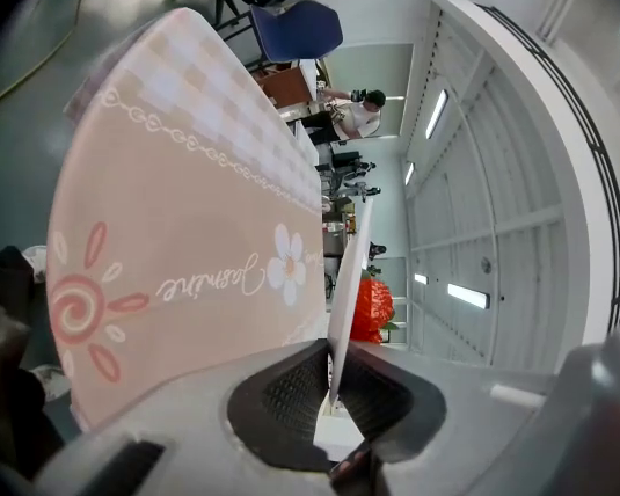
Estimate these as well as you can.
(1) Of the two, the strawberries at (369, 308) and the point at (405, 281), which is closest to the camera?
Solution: the strawberries at (369, 308)
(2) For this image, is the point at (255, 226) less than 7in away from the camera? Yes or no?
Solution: no
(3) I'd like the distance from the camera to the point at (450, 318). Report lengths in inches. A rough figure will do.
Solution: 114in
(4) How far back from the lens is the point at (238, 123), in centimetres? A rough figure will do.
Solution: 24cm
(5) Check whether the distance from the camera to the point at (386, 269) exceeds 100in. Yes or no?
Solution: yes
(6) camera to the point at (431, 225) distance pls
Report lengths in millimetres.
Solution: 3736mm
